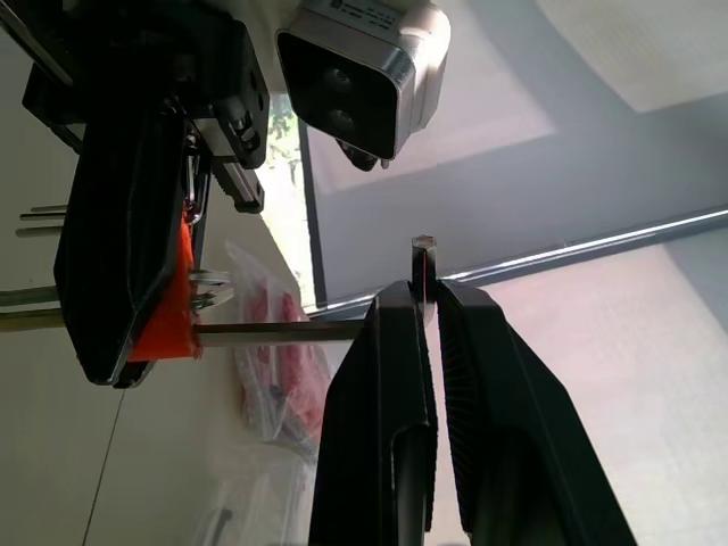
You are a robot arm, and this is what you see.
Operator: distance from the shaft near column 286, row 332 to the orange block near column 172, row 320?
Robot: approximately 1.1 inches
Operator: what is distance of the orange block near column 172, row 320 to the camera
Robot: approximately 4.0 inches
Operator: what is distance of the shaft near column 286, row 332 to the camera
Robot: approximately 4.5 inches
